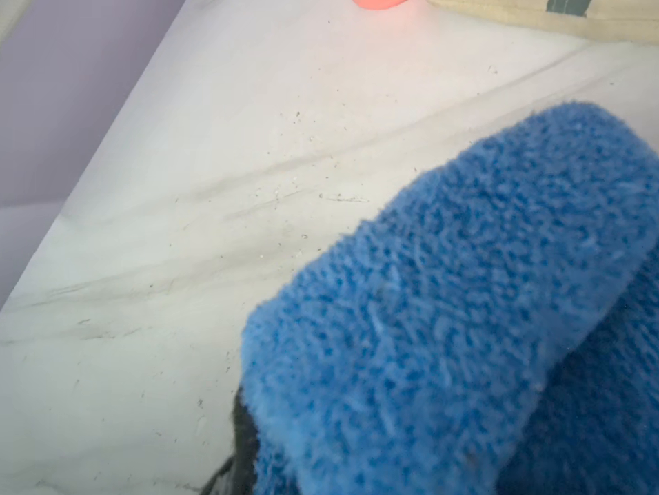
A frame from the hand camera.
The range from the camera to the surface at x=112, y=304 is 39.8 cm.
The surface at x=68, y=470 and the surface at x=433, y=353 sit about 36.7 cm from each other.
The difference in camera distance, the surface at x=68, y=470 minus the surface at x=460, y=239, is 28.4 cm.
The distance between the lens and the surface at x=340, y=182 is 29.2 cm.
The surface at x=460, y=239 and the surface at x=197, y=170 sit about 36.0 cm from each other.
The distance between the lens and the surface at x=433, y=353 is 6.3 cm.
